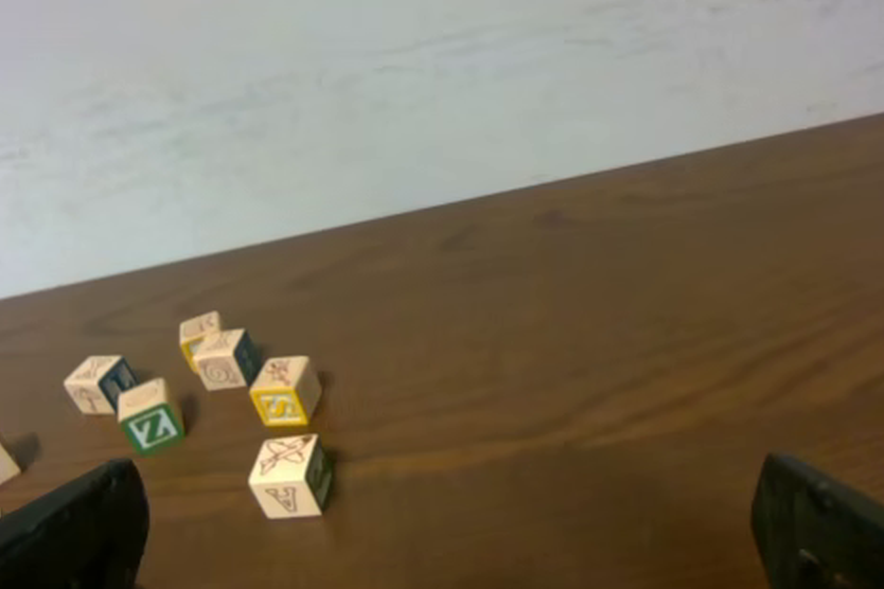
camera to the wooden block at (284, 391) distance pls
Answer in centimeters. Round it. about 37 centimeters
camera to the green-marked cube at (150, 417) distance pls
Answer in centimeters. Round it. about 37 centimeters
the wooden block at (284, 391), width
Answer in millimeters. about 42 millimeters
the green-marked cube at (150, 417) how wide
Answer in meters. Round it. about 0.03 meters
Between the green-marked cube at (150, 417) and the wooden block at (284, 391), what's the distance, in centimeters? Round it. about 8 centimeters
